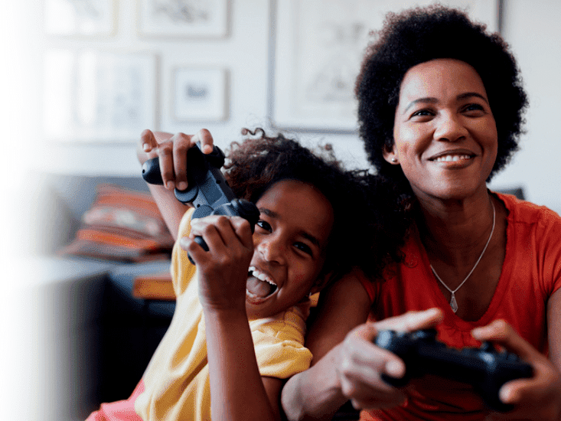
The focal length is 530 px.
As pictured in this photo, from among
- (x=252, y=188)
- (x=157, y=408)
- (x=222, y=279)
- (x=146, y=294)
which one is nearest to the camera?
(x=222, y=279)

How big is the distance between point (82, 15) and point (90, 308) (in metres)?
1.93

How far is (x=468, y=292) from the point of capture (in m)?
1.01

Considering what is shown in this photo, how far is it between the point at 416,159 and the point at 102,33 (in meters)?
2.78

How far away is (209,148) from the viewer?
0.80m

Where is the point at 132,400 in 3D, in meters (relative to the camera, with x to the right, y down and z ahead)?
(-0.28, 0.36, 1.01)

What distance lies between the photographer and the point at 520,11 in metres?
3.02

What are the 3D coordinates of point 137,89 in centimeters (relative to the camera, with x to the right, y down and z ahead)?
(-86, -73, 322)

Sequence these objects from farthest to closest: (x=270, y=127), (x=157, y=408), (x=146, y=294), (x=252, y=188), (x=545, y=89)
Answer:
(x=545, y=89), (x=146, y=294), (x=270, y=127), (x=252, y=188), (x=157, y=408)

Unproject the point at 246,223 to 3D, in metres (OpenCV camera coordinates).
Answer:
(-0.04, 0.02, 0.69)

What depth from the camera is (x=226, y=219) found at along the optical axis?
0.69 m

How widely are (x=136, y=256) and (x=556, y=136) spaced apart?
242 centimetres

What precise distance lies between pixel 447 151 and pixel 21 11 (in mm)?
3180

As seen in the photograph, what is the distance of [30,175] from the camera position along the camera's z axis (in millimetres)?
2936

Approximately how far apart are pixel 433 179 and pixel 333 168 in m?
0.22

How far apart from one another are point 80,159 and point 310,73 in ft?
4.92

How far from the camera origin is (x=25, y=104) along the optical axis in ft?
10.7

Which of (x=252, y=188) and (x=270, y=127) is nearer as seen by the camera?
(x=252, y=188)

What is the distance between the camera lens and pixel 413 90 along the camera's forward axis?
100 cm

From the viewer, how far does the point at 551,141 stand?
3.00 metres

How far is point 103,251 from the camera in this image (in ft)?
8.57

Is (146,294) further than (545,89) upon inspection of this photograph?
No

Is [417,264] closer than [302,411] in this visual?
No
